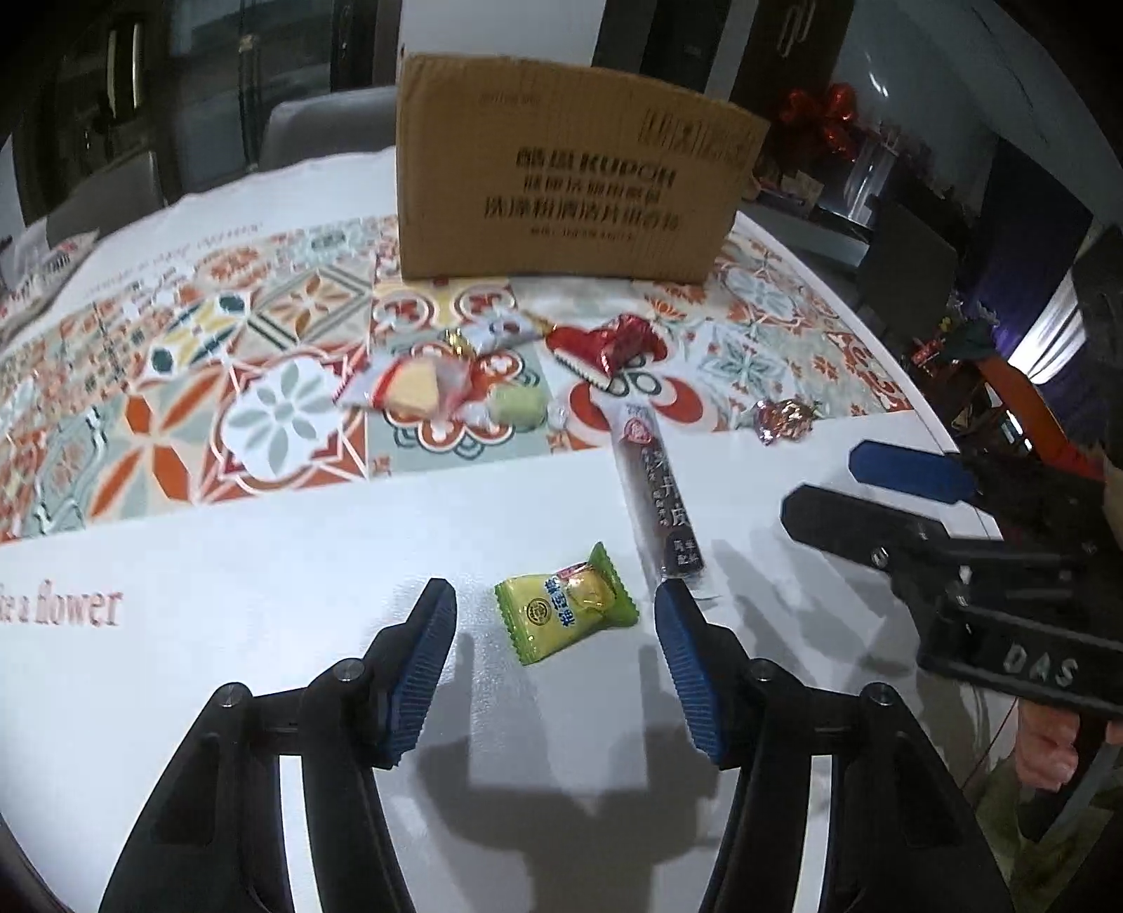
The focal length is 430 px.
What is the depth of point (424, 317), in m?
0.23
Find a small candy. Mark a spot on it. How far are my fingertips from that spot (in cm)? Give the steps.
Where the fingertips would meet: pixel (555, 590), depth ≈ 13.1 cm
Small candy: pixel (547, 613), depth ≈ 14.3 cm
Forward = object depth - fingertip depth = 14.3 - 13.1 = 1.2 cm
Right of the fingertips ≈ -0.3 cm
Down from the fingertips ≈ 1.2 cm
Straight-line distance = √(forward² + right² + down²) = √(1.2² + (-0.3)² + 1.2²) = 1.7 cm
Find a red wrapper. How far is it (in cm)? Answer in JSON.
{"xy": [598, 353], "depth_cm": 21.4}
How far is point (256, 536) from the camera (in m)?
0.15
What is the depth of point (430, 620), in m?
0.10
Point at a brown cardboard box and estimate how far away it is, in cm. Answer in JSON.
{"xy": [528, 166], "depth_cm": 19.9}
